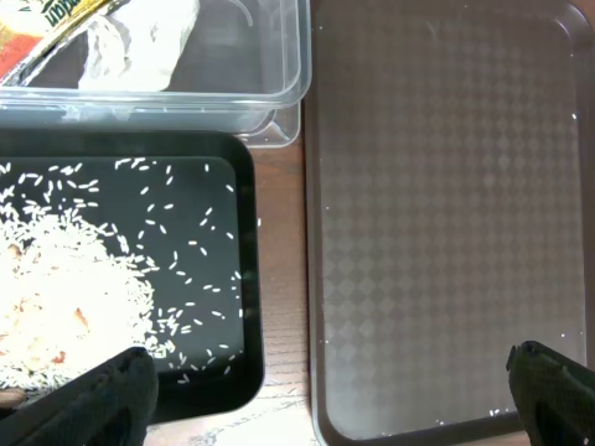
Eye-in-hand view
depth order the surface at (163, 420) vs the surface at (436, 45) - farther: The surface at (436, 45).
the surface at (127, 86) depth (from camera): 0.27 m.
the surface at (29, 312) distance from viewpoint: 0.28 m.
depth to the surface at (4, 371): 0.28 m.
